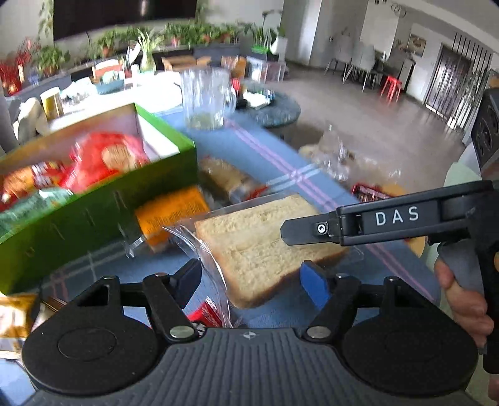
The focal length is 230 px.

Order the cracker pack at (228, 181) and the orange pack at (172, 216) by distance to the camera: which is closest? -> the orange pack
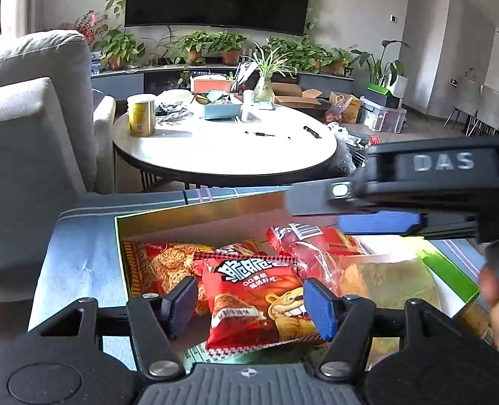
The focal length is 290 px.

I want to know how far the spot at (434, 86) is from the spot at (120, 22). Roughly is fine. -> about 3878 mm
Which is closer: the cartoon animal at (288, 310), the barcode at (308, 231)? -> the cartoon animal
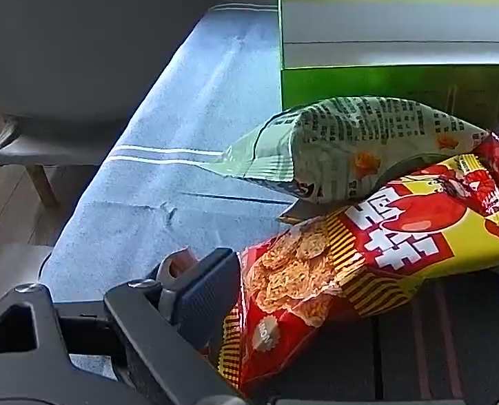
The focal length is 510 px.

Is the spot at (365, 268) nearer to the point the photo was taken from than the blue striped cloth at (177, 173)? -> yes
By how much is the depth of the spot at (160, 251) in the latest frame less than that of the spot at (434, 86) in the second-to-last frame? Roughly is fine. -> 3020 mm
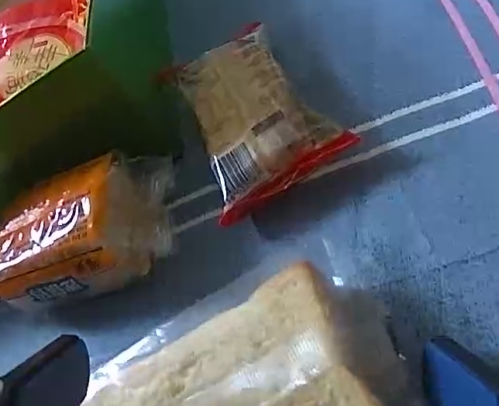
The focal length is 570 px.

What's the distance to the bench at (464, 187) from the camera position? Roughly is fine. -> about 170 mm
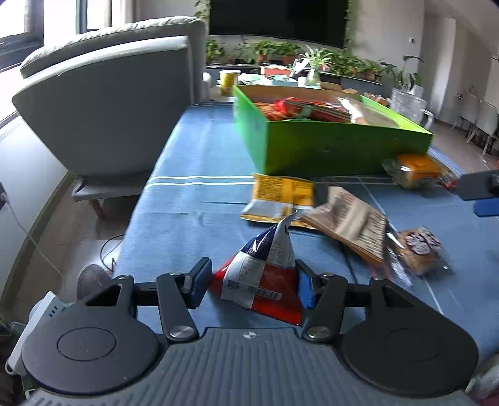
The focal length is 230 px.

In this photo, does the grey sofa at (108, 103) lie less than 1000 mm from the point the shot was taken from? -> yes
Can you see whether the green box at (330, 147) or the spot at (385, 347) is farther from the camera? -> the green box at (330, 147)
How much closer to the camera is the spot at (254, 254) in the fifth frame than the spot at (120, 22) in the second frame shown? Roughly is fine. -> 1673 mm
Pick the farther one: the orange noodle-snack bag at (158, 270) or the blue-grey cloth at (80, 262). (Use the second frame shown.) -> the blue-grey cloth
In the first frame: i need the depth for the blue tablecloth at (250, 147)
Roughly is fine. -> about 359 mm
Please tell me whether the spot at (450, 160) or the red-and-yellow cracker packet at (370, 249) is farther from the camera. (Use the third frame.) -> the spot at (450, 160)
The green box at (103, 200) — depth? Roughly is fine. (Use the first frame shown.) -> about 176 mm
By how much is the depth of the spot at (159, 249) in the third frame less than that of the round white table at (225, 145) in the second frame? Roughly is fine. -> 517 mm
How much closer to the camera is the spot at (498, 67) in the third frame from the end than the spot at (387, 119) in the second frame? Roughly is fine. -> 2224 mm
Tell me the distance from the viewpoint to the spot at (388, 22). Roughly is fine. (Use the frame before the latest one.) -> about 229 mm
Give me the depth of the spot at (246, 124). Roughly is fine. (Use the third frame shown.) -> about 379 mm
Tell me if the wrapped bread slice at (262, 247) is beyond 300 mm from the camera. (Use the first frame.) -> no
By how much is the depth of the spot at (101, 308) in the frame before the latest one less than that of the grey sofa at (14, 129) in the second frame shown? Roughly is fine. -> 55 mm
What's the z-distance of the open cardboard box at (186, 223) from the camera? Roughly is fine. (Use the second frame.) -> about 272 mm
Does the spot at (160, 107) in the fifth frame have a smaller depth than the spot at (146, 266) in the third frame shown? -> no
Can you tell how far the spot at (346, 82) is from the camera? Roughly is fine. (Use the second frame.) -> about 2571 mm
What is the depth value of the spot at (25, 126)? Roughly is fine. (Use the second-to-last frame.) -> about 216 mm
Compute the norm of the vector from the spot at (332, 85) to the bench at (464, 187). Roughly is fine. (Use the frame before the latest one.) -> about 76 mm
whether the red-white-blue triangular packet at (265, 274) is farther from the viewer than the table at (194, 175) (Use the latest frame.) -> no
